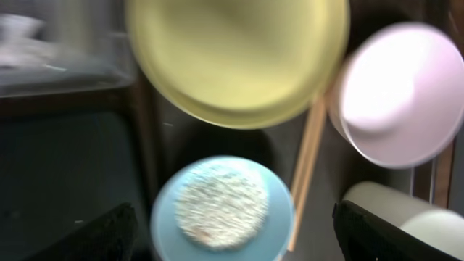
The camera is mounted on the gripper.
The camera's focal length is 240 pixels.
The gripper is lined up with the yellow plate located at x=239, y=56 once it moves 0.6 cm right and 3.7 cm up.
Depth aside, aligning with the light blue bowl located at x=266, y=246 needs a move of 3.3 cm right and 13.2 cm down.
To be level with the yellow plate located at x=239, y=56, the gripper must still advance 15.9 cm.
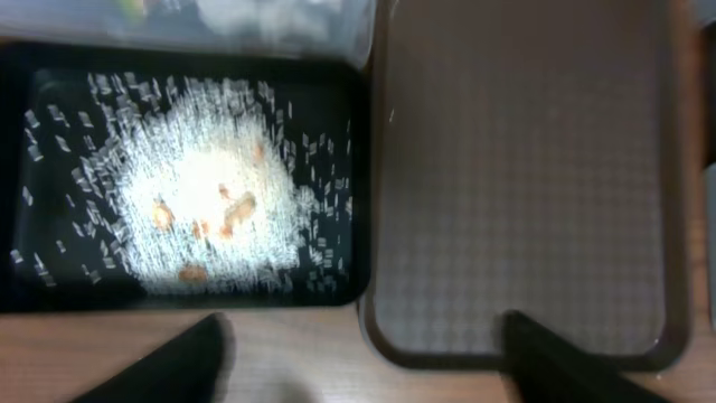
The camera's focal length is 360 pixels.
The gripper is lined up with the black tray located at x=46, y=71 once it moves 24.2 cm left and 4.1 cm up.
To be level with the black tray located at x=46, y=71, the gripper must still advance 22.2 cm.
